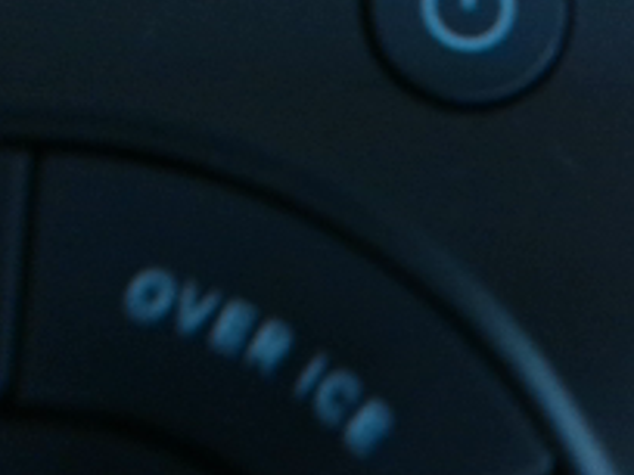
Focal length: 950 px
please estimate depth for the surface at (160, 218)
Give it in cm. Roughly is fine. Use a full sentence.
From where the picture was taken, the surface at (160, 218) is about 5 cm away.
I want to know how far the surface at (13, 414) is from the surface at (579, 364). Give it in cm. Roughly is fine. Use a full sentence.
Between the surface at (13, 414) and the surface at (579, 364), the distance is 3 cm.
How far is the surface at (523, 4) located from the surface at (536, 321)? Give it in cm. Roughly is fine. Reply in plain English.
Straight-line distance, the surface at (523, 4) to the surface at (536, 321): 2 cm.
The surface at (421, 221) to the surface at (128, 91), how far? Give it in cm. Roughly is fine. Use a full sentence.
The actual distance between the surface at (421, 221) and the surface at (128, 91) is close to 2 cm.
